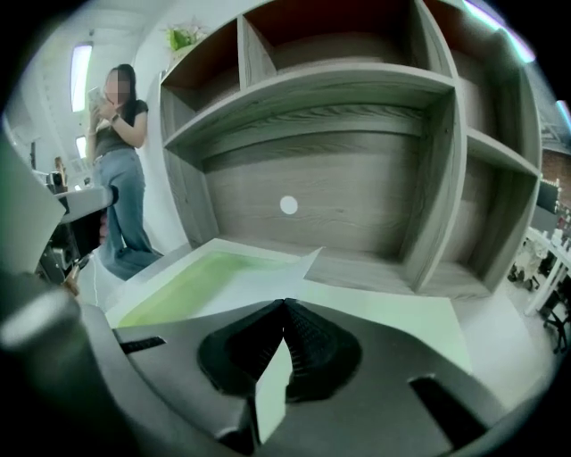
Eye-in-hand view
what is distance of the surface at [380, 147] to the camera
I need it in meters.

Somewhere near 0.219 meters.

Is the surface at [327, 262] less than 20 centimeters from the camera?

No.

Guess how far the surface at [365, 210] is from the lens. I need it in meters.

Depth: 0.288 meters.

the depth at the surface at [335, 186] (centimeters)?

29.3 centimeters, roughly.

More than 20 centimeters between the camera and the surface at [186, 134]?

Yes.

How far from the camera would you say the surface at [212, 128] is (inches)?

Approximately 10.4 inches.

